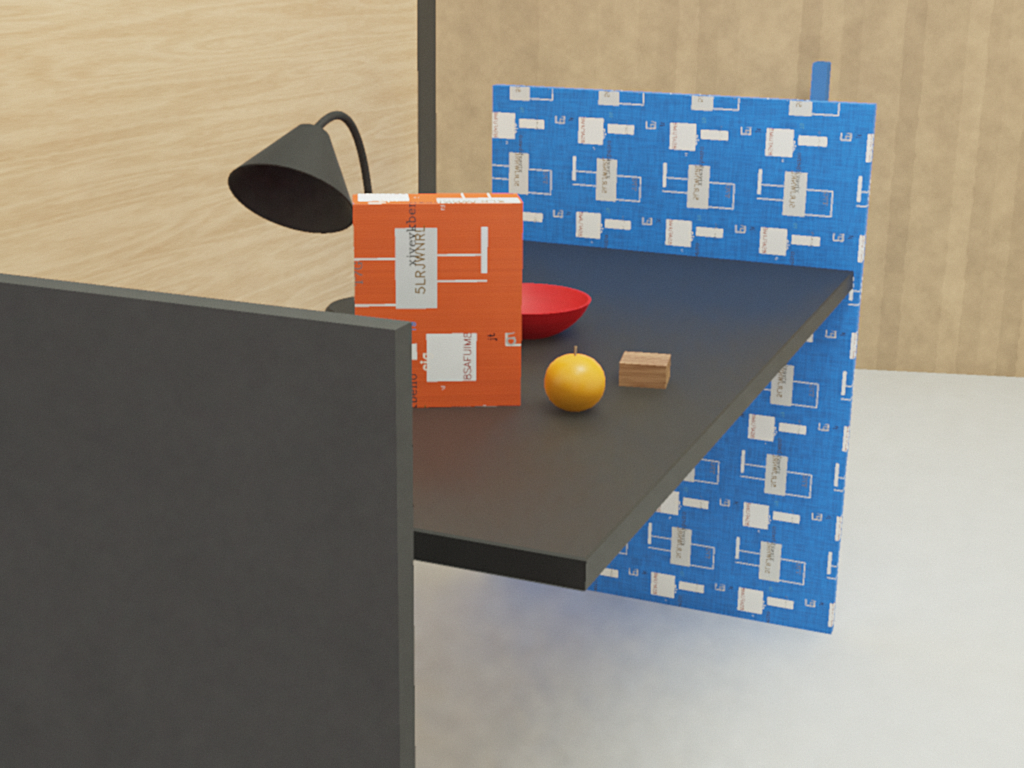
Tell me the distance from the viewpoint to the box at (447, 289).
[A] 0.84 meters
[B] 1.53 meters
[B]

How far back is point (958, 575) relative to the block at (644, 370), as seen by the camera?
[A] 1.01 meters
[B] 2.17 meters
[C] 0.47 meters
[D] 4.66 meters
[A]

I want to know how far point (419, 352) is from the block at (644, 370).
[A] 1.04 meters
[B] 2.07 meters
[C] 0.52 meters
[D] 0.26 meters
[D]

